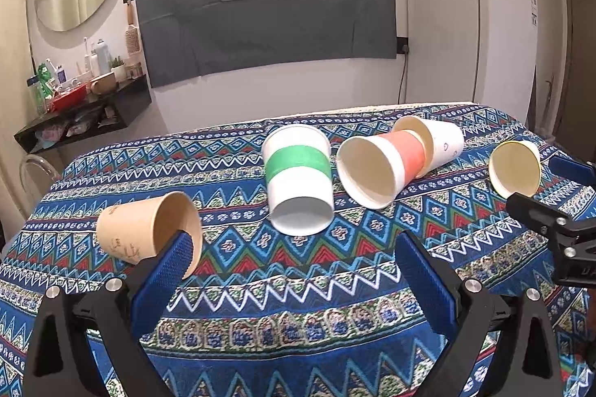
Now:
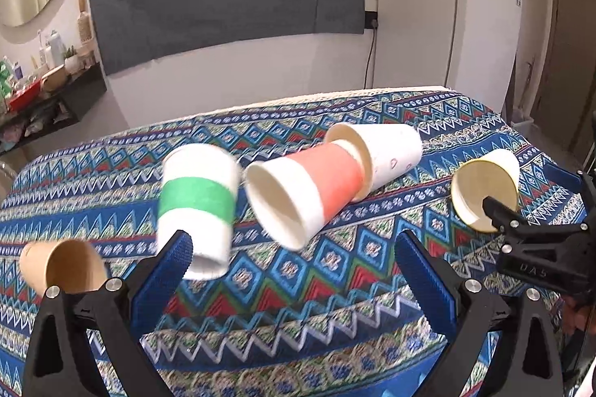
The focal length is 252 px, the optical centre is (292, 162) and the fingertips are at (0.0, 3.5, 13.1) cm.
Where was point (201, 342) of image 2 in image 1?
[311, 285]
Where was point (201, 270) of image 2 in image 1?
[304, 228]
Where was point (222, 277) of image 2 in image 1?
[321, 233]
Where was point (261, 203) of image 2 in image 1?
[348, 178]
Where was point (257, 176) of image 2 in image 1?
[350, 152]
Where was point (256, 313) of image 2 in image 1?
[356, 257]
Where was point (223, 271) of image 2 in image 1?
[322, 228]
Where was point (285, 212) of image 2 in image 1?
[369, 183]
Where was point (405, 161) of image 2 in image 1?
[453, 147]
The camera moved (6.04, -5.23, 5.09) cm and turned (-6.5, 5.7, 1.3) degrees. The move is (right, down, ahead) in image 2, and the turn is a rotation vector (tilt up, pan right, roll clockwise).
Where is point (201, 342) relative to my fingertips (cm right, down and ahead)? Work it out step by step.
In image 1: (311, 285)
Lens distortion: too large to triangulate
Estimated depth ≈ 13.3 cm
Right of the camera ≈ -6.3 cm
Down from the camera ≈ 12.5 cm
Offset = (right, down, depth) − fingertips = (-6.3, 12.5, 13.3) − (0.0, 3.5, 13.1) = (-6.3, 9.0, 0.2) cm
If I closed now, would that point be between the fingertips? no
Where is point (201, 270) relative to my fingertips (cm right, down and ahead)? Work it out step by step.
In image 1: (304, 228)
Lens distortion: too large to triangulate
Estimated depth ≈ 17.3 cm
Right of the camera ≈ -7.1 cm
Down from the camera ≈ 8.4 cm
Offset = (right, down, depth) − fingertips = (-7.1, 8.4, 17.3) − (0.0, 3.5, 13.1) = (-7.1, 4.9, 4.2) cm
If I closed now, would that point be between the fingertips? no
